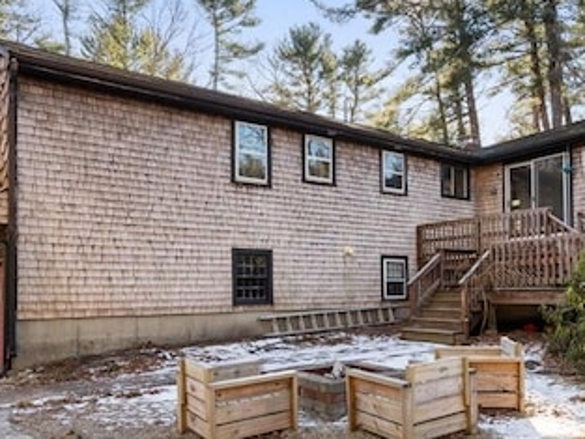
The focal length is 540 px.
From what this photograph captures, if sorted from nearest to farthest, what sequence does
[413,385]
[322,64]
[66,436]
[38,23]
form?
1. [413,385]
2. [66,436]
3. [38,23]
4. [322,64]

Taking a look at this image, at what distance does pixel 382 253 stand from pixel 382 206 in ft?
3.73

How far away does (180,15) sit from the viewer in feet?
81.3

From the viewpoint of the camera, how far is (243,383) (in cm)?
433

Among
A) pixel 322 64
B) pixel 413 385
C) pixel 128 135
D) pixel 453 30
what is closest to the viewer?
pixel 413 385

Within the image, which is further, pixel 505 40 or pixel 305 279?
pixel 505 40

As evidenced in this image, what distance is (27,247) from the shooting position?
9.15 meters

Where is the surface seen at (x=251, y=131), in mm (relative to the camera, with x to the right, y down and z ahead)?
(-777, -1780, 11528)

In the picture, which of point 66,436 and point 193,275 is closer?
point 66,436

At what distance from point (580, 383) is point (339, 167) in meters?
7.60

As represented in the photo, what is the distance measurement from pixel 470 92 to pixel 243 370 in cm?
2047

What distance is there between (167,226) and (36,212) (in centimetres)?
211

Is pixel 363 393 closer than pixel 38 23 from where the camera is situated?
Yes

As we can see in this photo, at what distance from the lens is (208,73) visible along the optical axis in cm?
2592

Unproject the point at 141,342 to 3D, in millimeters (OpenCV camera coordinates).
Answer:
(-2626, 2211, 9938)

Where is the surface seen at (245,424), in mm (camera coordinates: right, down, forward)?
(-356, 1643, 4309)

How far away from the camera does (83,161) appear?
9830 millimetres

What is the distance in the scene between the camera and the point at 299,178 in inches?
471

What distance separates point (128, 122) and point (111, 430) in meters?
6.48

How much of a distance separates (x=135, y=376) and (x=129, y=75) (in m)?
5.63

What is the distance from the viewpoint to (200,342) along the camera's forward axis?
10.4m

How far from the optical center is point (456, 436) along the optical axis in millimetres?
4198

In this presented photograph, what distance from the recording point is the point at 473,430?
13.9 ft
